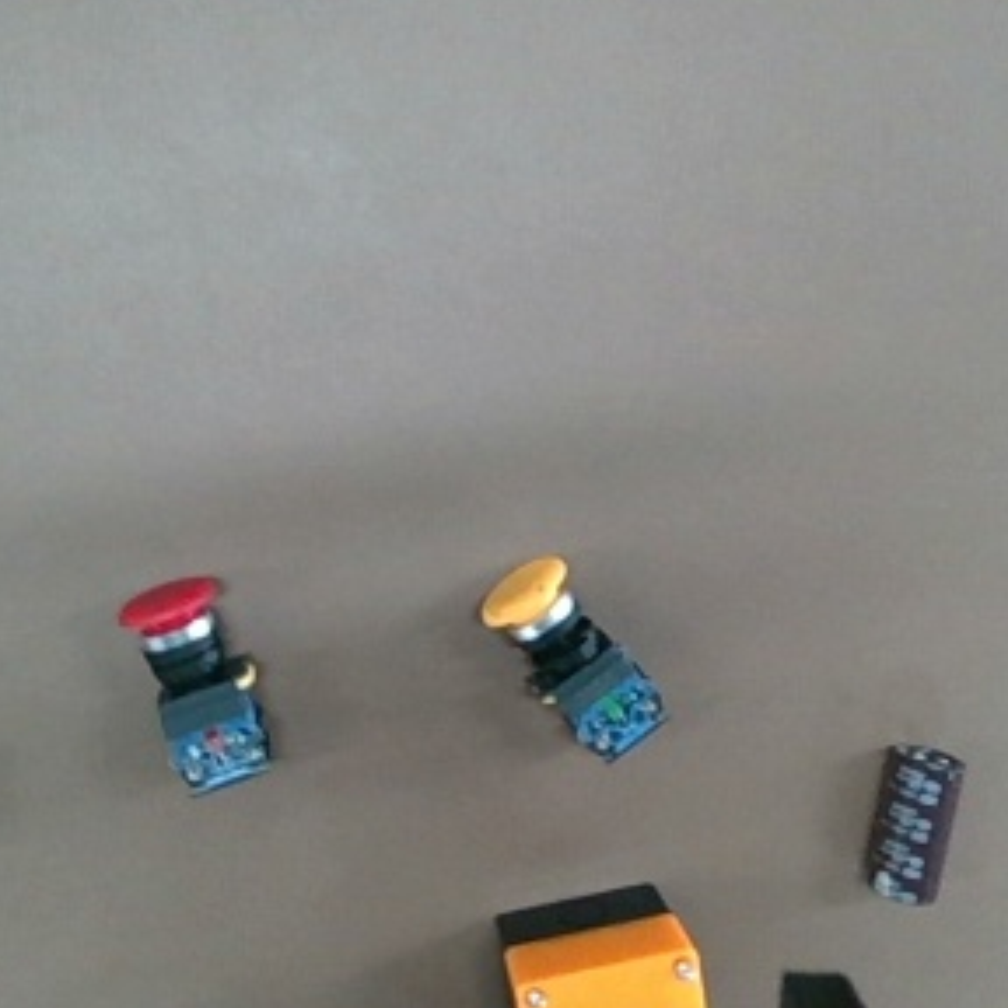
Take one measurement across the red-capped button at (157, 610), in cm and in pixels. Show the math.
True span ~ 3.7 cm
Opposite edges: (124, 622), (217, 591)
Span in pixels = sqrt((217 - 124)**2 + (622 - 591)**2) = 98 px
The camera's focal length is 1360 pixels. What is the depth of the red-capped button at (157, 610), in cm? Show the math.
Distance from the camera = focal length * true span / span in pixels = 1360 * 3.7 / 98 = 51.3 cm
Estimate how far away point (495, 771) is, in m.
0.57
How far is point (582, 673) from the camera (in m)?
0.54
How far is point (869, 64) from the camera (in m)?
0.54
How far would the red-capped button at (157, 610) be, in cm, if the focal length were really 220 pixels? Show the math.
Distance from the camera = focal length * true span / span in pixels = 220 * 3.7 / 98 = 8.3 cm
